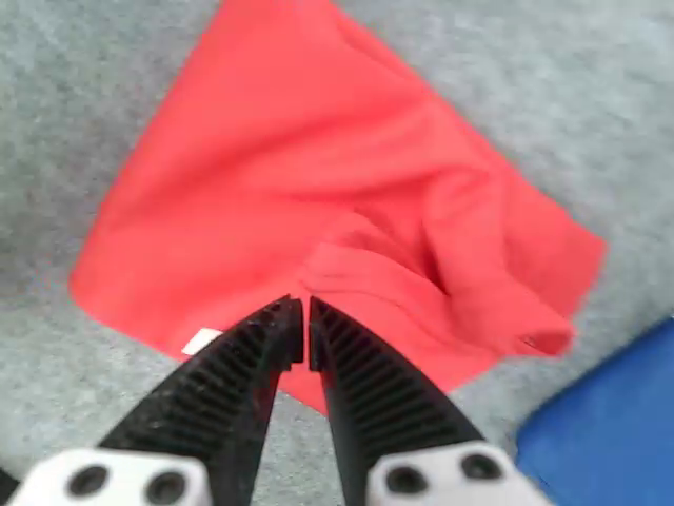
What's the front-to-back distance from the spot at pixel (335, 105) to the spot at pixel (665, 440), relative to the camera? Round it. about 5cm
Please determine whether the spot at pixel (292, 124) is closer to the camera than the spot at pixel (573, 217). yes
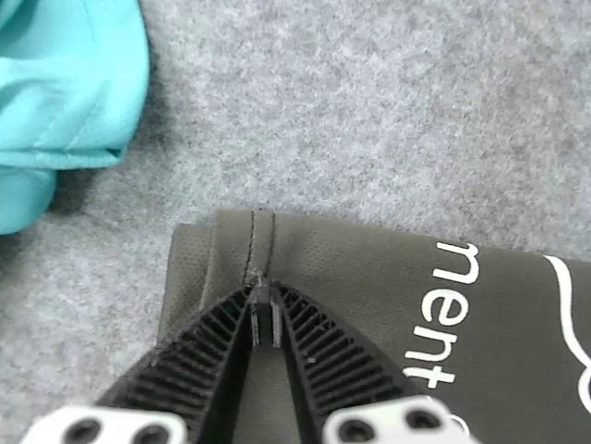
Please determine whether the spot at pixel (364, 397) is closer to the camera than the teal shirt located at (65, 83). yes
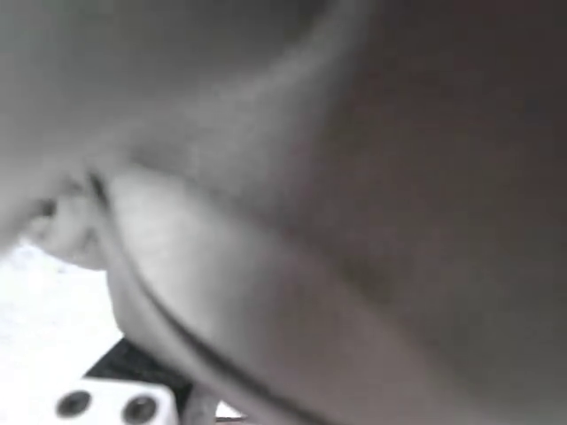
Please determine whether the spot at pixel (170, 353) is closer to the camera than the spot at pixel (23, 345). yes
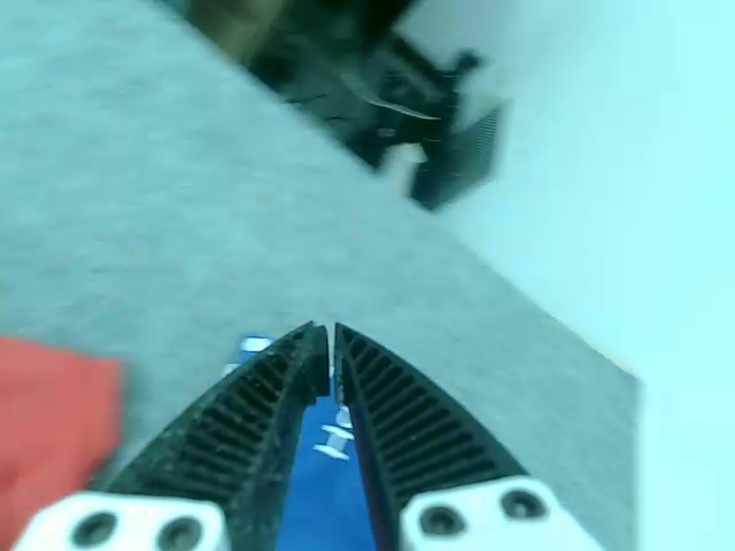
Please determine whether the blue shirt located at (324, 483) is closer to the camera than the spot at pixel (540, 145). yes
